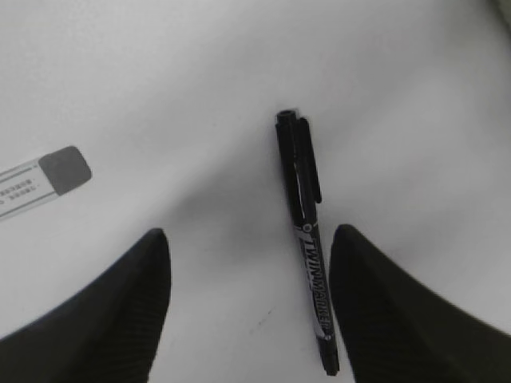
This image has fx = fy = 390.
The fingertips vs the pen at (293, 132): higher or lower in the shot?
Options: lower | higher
lower
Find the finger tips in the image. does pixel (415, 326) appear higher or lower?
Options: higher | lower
lower
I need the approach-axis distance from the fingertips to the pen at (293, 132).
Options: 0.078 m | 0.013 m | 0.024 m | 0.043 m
0.043 m
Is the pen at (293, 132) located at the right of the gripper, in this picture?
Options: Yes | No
Yes
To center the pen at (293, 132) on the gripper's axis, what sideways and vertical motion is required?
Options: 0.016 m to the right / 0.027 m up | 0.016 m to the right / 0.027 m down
0.016 m to the right / 0.027 m up
